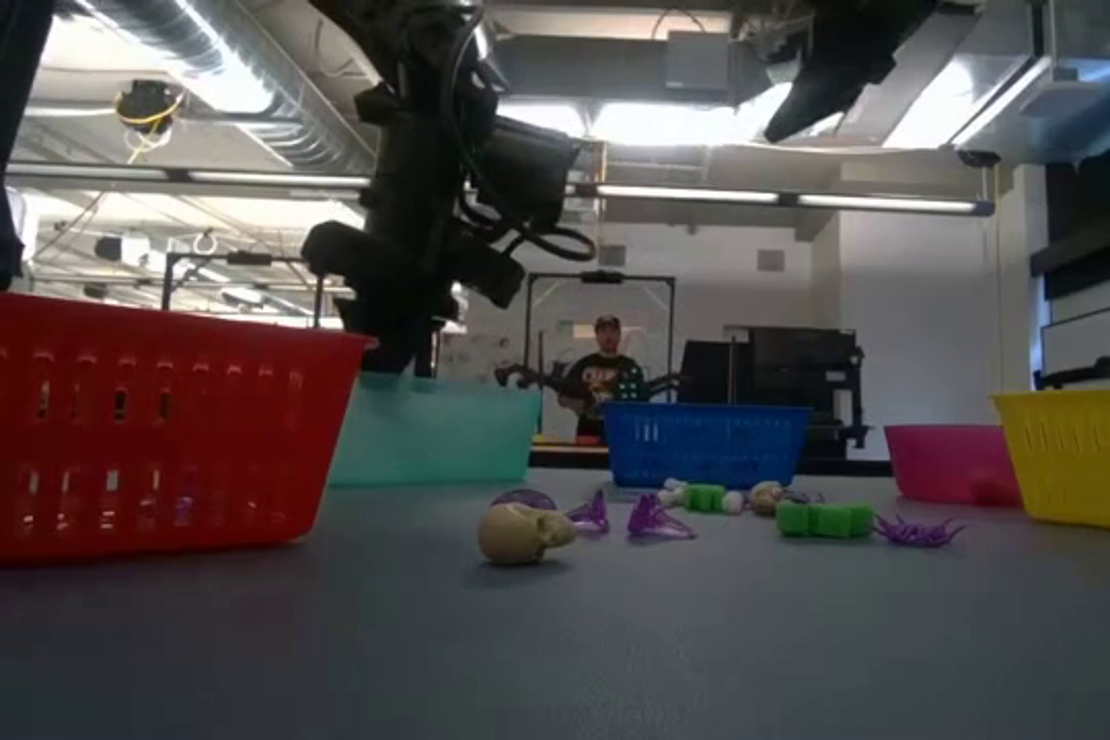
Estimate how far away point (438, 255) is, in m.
0.450
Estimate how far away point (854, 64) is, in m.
0.463
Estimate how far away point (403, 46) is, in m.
0.453
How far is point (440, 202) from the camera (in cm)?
45.7
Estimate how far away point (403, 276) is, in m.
0.386
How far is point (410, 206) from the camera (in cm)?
45.1
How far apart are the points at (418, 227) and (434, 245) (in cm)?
1.8
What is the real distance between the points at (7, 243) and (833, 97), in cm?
53.7
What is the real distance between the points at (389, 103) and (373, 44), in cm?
4.9
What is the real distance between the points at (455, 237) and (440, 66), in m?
0.115
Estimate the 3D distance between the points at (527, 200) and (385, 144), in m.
0.100
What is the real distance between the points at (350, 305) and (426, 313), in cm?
4.8
